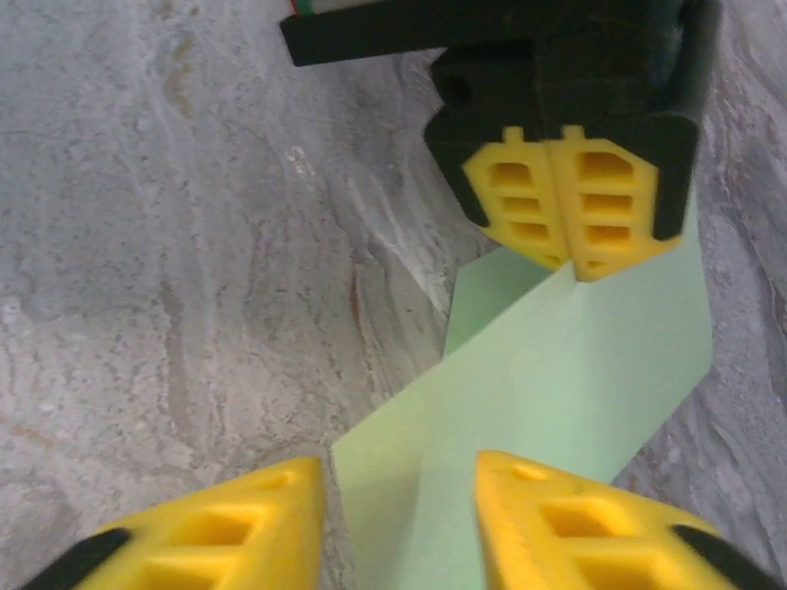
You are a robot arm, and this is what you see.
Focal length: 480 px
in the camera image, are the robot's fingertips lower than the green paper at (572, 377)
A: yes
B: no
A: yes
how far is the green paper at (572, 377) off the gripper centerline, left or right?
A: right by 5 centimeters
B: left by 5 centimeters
A: right by 5 centimeters
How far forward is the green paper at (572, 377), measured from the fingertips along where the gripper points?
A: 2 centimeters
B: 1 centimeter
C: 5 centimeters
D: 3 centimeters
C: 5 centimeters
